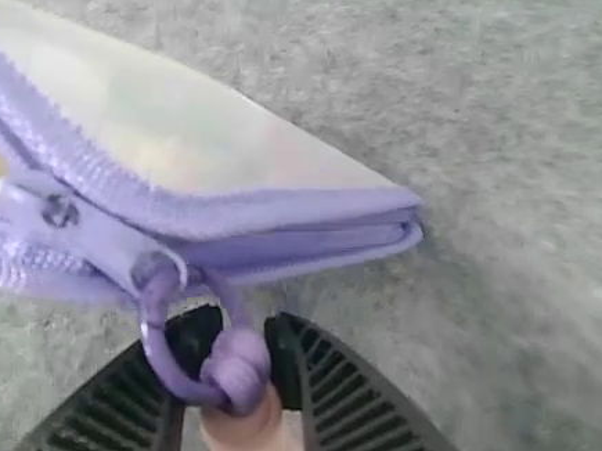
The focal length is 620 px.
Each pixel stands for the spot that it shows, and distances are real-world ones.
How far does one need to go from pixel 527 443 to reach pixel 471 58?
182mm

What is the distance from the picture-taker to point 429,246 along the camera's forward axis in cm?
25.8

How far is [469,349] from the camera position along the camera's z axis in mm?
233

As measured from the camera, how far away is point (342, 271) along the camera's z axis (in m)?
0.257

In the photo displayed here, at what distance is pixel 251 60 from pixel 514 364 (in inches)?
7.98

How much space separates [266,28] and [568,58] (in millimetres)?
155

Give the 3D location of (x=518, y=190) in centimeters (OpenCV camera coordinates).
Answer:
(9.2, -1.5, 26.5)

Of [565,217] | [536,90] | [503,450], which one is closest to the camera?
[503,450]

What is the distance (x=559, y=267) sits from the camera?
0.801ft

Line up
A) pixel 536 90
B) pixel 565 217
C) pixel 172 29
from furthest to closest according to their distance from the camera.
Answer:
pixel 172 29 → pixel 536 90 → pixel 565 217

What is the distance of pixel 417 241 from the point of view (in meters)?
0.258

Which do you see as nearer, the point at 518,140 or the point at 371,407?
the point at 371,407

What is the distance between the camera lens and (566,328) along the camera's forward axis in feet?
0.760

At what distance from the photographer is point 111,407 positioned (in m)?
0.096

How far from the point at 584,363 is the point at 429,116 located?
0.419ft

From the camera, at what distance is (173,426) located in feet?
0.331

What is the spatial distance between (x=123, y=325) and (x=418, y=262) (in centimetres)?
12.5

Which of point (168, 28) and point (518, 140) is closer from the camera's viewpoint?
point (518, 140)

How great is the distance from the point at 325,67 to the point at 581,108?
0.123 meters

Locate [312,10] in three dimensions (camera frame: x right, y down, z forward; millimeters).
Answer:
(6, -119, 346)

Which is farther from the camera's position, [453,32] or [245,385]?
[453,32]

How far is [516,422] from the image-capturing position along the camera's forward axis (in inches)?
8.56

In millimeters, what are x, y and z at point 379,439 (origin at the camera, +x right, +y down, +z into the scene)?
(12, 32, 93)
